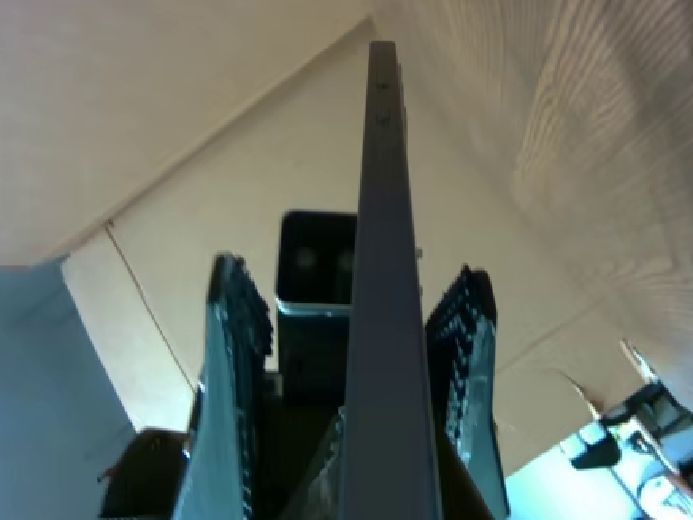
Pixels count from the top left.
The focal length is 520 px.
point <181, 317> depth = 42.0 in.
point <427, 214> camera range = 35.0 in.
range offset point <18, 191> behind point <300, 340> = 23.9 in.
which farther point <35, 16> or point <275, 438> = Point <35, 16>.
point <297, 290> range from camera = 8.3 in.
